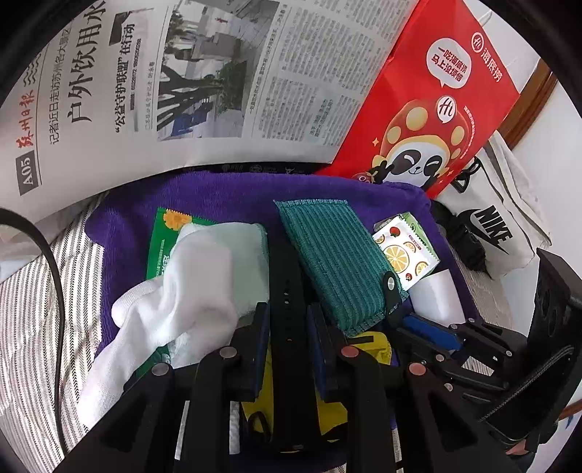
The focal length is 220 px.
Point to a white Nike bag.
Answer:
[498, 226]

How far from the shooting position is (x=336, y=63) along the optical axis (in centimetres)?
11.1

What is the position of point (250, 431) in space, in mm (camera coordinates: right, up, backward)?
(-20, -96, -91)

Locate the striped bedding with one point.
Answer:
(33, 298)

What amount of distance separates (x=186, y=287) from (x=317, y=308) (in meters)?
0.064

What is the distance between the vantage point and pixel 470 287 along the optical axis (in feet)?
0.878

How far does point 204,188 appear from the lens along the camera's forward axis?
15.2 centimetres

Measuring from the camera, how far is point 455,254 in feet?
0.965

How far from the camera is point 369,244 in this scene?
188 millimetres

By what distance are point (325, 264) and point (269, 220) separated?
62 millimetres

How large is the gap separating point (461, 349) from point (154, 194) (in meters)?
0.268

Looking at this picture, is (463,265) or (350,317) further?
(463,265)

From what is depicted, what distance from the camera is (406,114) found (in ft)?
0.519

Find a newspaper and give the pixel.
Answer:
[189,84]

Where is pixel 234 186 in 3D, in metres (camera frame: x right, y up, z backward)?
(-0.040, 0.050, -0.161)

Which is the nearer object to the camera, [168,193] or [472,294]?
[168,193]

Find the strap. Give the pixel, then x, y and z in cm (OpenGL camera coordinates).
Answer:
(286,277), at (-0.1, -1.5, -13.7)

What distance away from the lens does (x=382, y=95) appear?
0.463ft

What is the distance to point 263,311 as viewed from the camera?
0.106 metres

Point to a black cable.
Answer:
(55, 277)

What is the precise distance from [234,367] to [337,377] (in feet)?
0.120

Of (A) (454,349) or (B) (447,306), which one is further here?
(B) (447,306)

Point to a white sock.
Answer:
(189,287)
